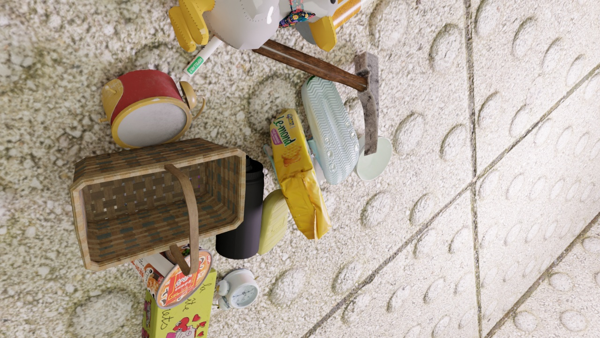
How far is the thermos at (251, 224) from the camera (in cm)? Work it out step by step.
Edge pixels: (261, 163), (226, 258)
Actual span across the line of sight: about 19.1 cm
Span in pixels = sqrt((261 - 226)^2 + (258 - 163)^2) = 101 px
Focal length: about 430 px
Distance from the camera = focal length * actual span / span in pixels = 430 * 19.1 / 101 = 81.3 cm
